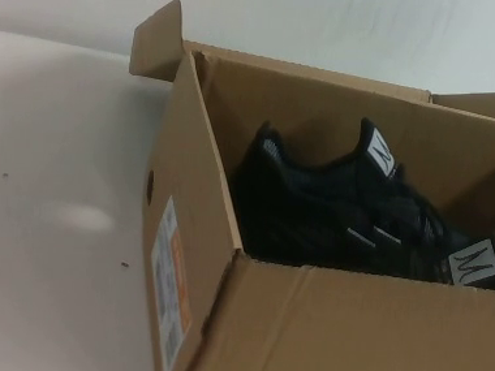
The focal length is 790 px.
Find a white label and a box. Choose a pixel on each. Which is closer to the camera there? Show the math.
White label: pixel (473, 263), depth: about 52.4 cm
Box: pixel (245, 328), depth: about 39.5 cm
Comparison: 39.5 < 52.4
Answer: box
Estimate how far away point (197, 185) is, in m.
0.446
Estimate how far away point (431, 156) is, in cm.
63.9
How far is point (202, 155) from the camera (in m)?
0.448
